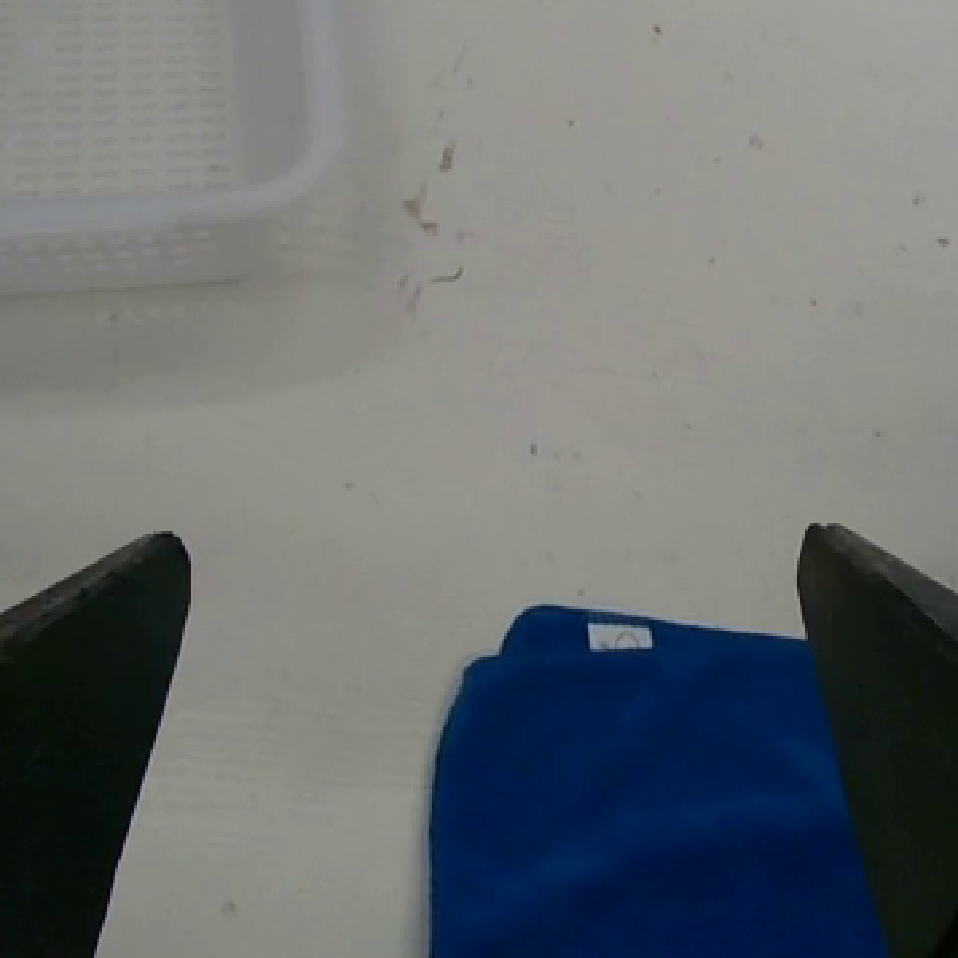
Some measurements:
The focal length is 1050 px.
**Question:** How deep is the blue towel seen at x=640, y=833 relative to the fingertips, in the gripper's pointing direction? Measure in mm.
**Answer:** about 42 millimetres

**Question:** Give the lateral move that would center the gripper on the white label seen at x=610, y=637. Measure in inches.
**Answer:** 1.2 inches to the right

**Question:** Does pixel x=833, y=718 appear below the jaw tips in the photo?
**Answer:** yes

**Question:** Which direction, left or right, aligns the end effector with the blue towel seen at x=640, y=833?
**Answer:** right

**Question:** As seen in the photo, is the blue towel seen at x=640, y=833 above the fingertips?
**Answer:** no

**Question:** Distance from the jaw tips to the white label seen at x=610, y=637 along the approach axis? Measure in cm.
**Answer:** about 11.2 centimetres

